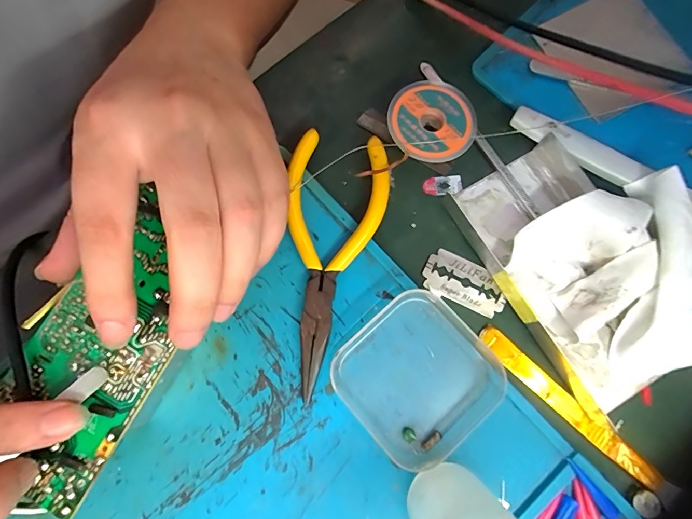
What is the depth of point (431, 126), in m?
0.195
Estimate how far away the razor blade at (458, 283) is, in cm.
19.1
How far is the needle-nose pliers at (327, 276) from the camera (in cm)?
18.7
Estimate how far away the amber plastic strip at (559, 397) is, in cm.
17.7
